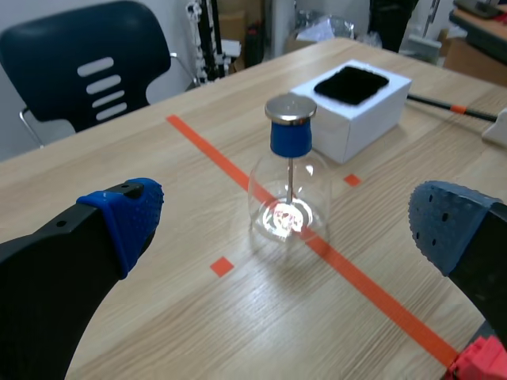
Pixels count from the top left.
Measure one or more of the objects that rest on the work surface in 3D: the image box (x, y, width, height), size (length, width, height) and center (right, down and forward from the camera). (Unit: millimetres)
clear glass jar: [249, 94, 82, 148], [82, 61, 155], [37, -6, 319] mm

